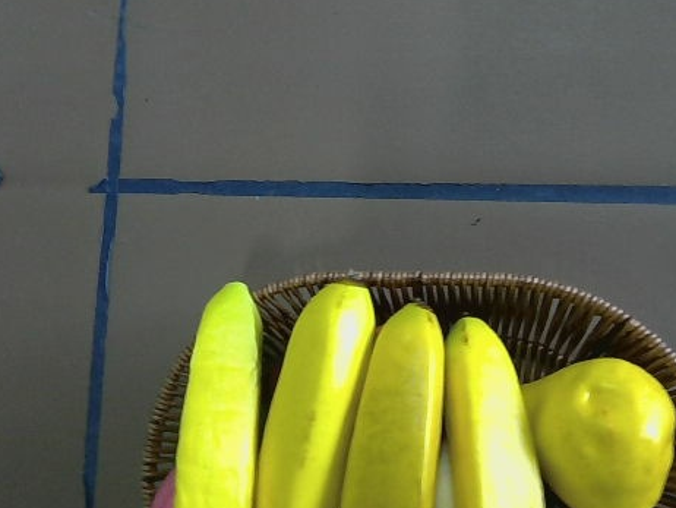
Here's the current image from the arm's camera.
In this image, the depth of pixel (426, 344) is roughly 31.2 centimetres.
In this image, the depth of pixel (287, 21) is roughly 44.0 centimetres.
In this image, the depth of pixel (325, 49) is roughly 43.1 centimetres.
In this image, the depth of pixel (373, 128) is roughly 41.7 centimetres.
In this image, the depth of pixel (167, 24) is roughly 46.5 centimetres.
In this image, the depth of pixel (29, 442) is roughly 46.7 centimetres.
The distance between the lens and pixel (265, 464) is 31.1 centimetres.
